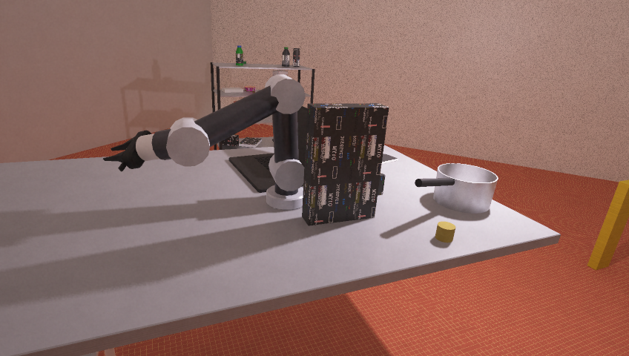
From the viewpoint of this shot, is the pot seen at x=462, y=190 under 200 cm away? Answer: Yes.
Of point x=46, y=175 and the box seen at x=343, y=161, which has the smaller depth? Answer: The box seen at x=343, y=161.
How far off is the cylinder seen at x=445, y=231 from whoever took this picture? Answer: Approx. 88.8 cm.
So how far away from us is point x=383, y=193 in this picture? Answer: Approx. 116.3 cm.
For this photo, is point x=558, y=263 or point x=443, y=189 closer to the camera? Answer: Point x=443, y=189.
